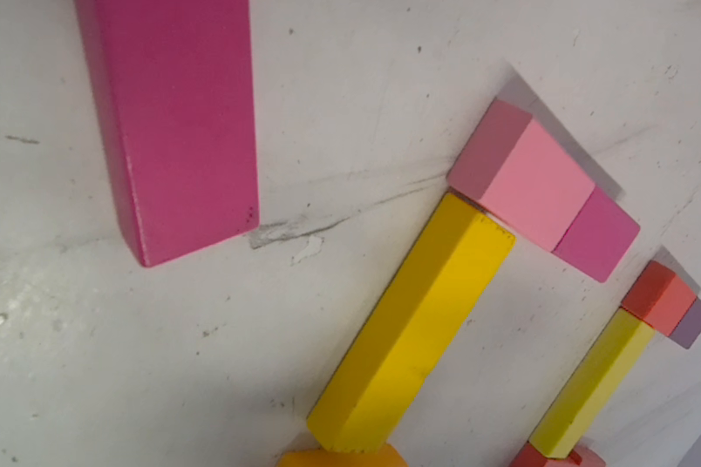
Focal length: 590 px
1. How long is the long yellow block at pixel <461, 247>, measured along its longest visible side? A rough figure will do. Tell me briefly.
Approximately 9 cm.
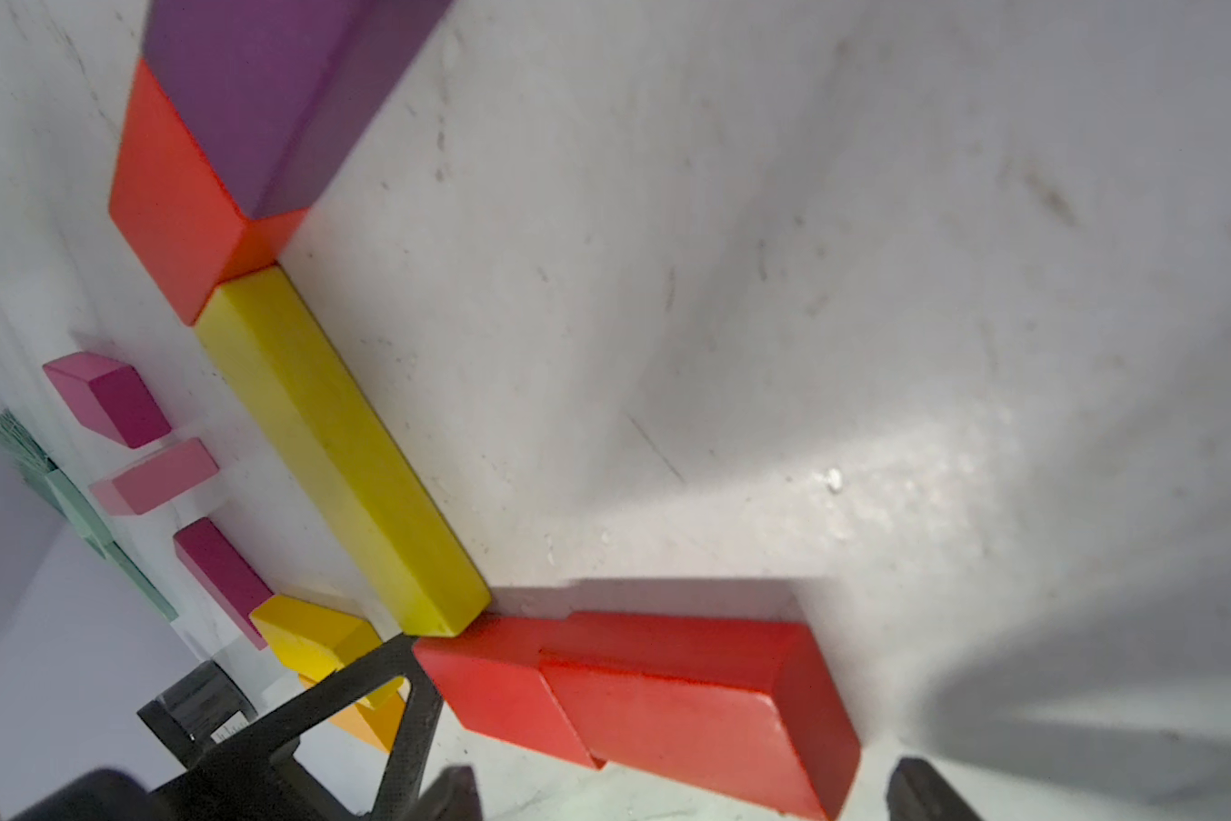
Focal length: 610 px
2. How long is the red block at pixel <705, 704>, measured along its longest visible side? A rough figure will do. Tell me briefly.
Approximately 6 cm.
